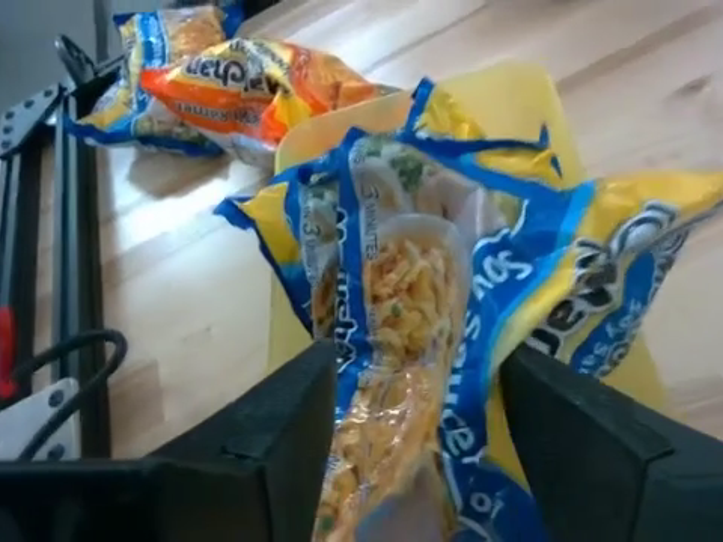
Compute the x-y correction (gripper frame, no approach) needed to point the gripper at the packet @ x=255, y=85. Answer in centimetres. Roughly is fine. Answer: 8 centimetres to the left, 6 centimetres up
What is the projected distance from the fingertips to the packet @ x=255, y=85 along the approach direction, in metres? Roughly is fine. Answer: around 0.20 metres
